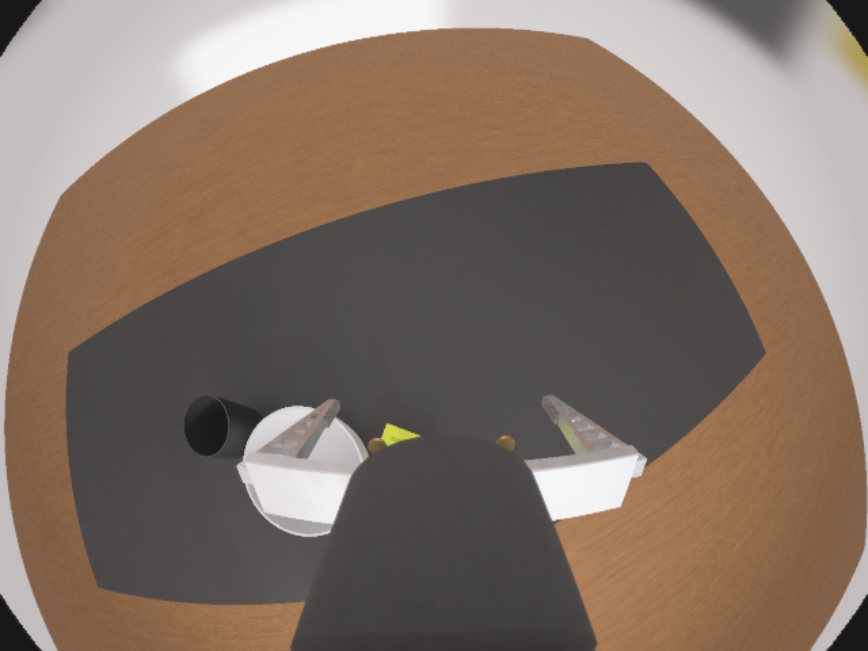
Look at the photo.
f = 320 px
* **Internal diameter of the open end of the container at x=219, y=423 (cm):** 7 centimeters
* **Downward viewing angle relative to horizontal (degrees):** 68°
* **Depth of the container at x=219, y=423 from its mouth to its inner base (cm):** 9 centimeters
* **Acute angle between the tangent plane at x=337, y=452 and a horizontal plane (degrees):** 0°
